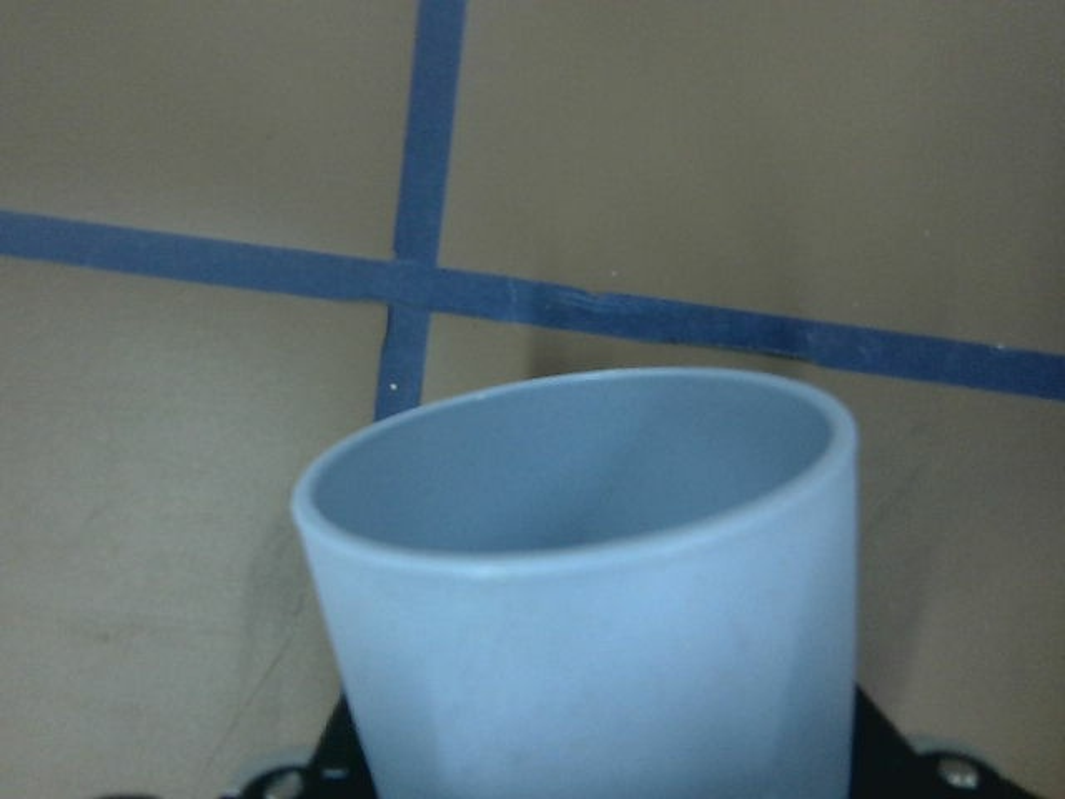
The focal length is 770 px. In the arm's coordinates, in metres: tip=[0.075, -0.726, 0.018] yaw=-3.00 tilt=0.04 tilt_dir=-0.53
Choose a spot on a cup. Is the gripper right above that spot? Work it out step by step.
Cup: at (586, 575)
Where the gripper would land: (590, 642)
Error right in the image ≈ -0.003 m
Error up in the image ≈ 0.042 m
Image right, in the arm's axes = (cos(yaw), sin(yaw)) = (cos(-3.00), sin(-3.00)) = (-0.990, -0.141)
Image up, in the arm's axes = (-sin(yaw), cos(yaw)) = (0.141, -0.990)
Move = error right * image right + error up * image up = -0.003 * (-0.990, -0.141) + 0.042 * (0.141, -0.990) = (0.009, -0.041) m
New position = tip + move = (0.075, -0.726) + (0.009, -0.041) = (0.084, -0.767) m
Distance to move = sqrt(0.009^2 + (-0.041)^2) = 0.042 m
Lined up (within 0.02 m)? 0.042 >= 0.02, so no
